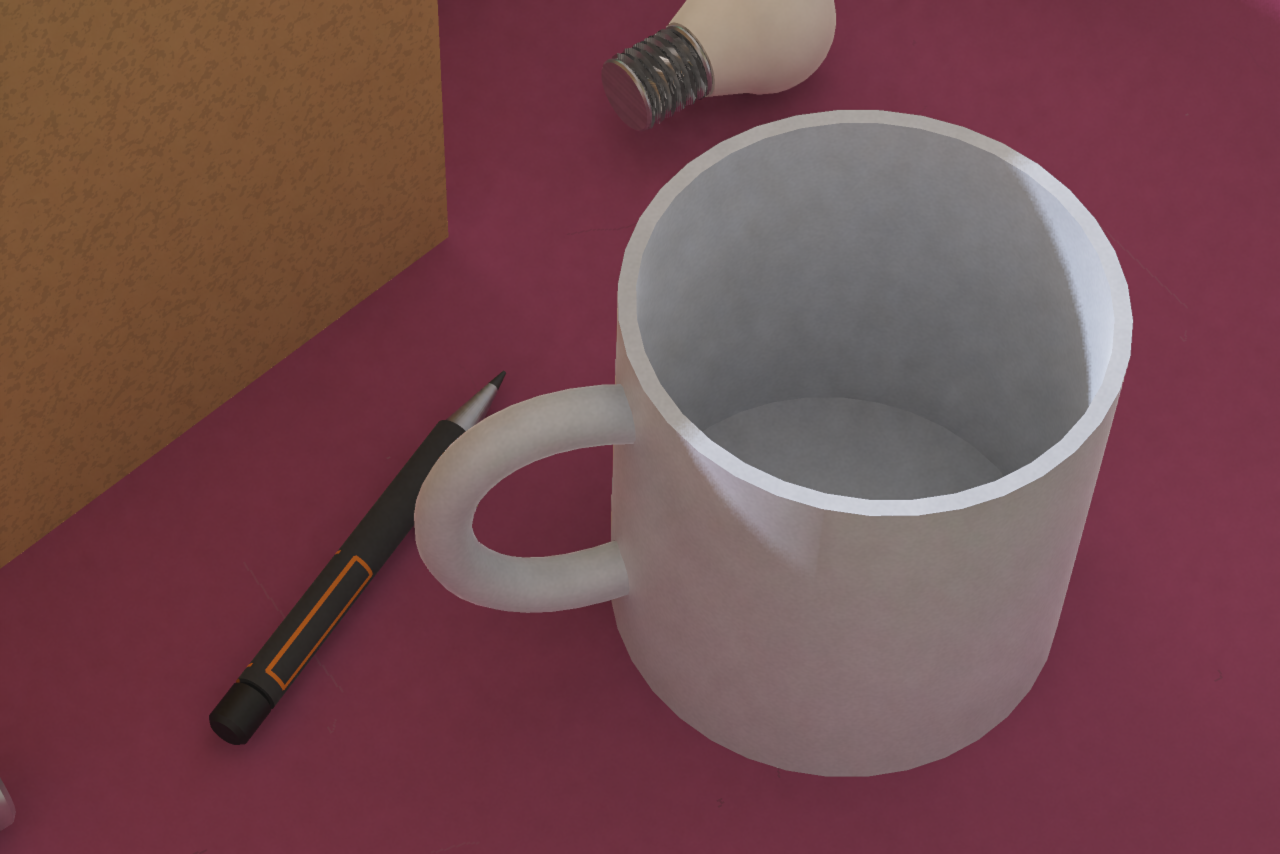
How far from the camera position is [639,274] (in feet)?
1.567

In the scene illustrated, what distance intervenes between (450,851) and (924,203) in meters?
0.142

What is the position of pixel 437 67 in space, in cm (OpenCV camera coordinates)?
(-3.8, -6.8, 54.5)

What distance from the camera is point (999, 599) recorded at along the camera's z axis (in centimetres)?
48.0

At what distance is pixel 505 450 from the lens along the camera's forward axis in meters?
0.471

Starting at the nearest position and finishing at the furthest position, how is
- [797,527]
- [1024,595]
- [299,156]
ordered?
1. [797,527]
2. [1024,595]
3. [299,156]

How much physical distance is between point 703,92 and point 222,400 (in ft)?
0.388

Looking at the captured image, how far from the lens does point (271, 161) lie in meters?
0.523

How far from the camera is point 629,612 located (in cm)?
52.0

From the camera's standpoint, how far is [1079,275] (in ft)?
1.609

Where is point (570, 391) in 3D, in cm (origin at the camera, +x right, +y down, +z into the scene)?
(-1.1, -0.6, 47.4)

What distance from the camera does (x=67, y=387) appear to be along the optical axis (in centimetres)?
51.8

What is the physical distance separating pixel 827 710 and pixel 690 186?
0.306ft

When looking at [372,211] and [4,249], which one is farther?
[372,211]

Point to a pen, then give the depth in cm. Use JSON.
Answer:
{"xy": [339, 582], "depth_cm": 52.8}

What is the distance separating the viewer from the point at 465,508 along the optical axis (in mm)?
479

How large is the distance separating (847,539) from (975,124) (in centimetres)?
17.8

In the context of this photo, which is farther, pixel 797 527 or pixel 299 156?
pixel 299 156
